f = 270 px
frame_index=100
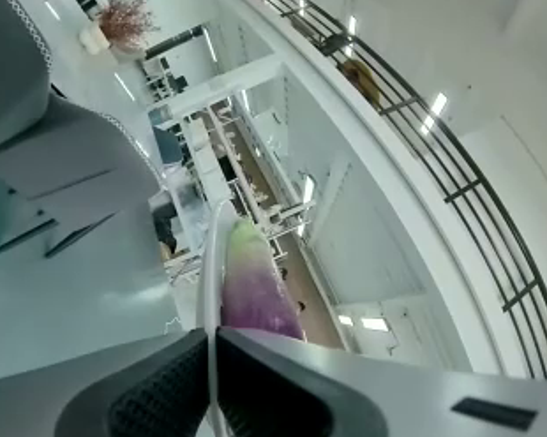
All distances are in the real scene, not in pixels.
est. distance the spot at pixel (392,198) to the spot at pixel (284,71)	2.4 m
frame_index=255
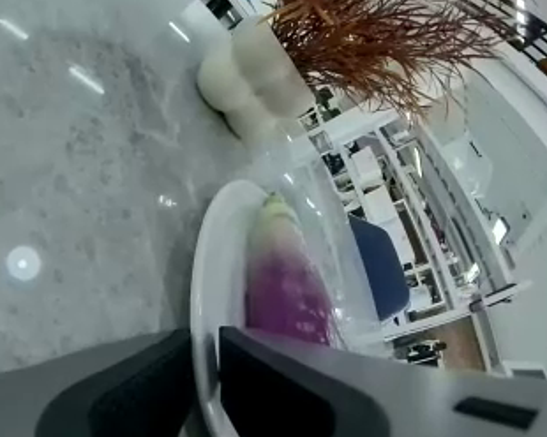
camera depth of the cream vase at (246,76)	0.2 m
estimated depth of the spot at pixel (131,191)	0.1 m
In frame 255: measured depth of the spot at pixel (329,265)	0.4 m
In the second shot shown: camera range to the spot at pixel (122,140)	0.1 m
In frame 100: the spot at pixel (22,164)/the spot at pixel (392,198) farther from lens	the spot at pixel (392,198)
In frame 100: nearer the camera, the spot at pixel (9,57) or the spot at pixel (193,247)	the spot at pixel (9,57)
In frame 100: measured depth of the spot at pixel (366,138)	3.1 m
